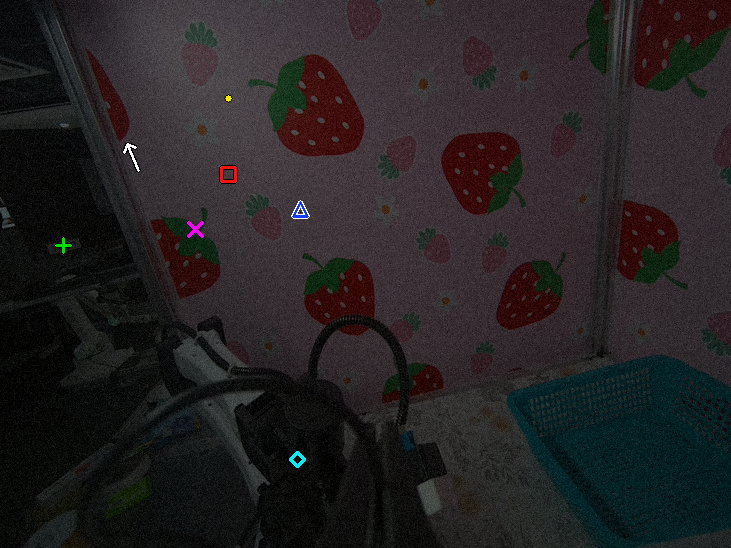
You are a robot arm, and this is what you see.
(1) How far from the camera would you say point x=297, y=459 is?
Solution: The distance between the lens and point x=297, y=459 is 12.7 inches.
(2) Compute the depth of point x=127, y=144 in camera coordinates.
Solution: Point x=127, y=144 appears at a camera distance of 23.6 inches.
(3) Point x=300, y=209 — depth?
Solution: The camera depth at point x=300, y=209 is 25.9 inches.
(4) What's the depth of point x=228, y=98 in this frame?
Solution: Relative to the camera, point x=228, y=98 sits at a depth of 23.1 inches.
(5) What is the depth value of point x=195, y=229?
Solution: Point x=195, y=229 lies at roughly 25.8 inches from the camera.
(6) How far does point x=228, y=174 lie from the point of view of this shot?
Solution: From the viewpoint of this photo, point x=228, y=174 is 24.7 inches away.
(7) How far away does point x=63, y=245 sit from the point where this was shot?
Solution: The distance from the camera to point x=63, y=245 is 26.7 inches.
